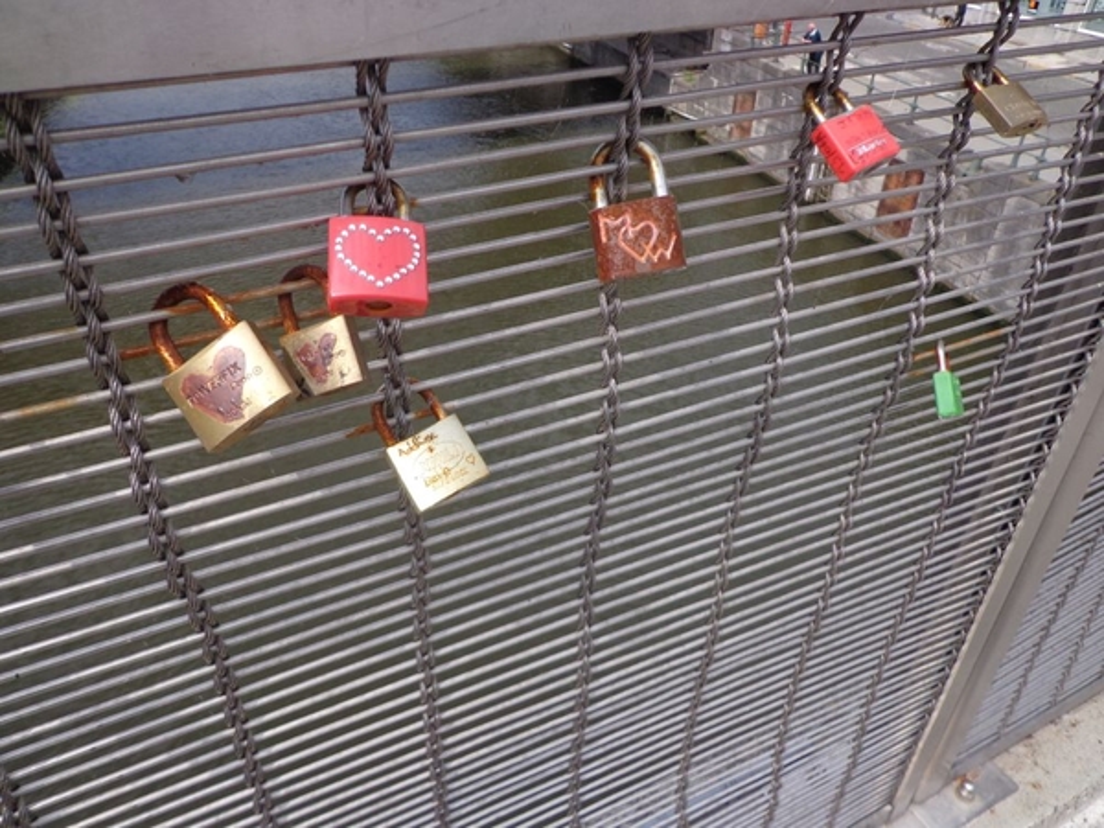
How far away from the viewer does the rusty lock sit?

approx. 25.9 inches

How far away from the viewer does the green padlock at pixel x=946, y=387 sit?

approx. 33.7 inches

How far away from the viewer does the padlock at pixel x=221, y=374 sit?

approx. 23.7 inches

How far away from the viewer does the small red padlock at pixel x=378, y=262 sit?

approx. 23.1 inches

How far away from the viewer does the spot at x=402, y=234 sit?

approx. 23.4 inches

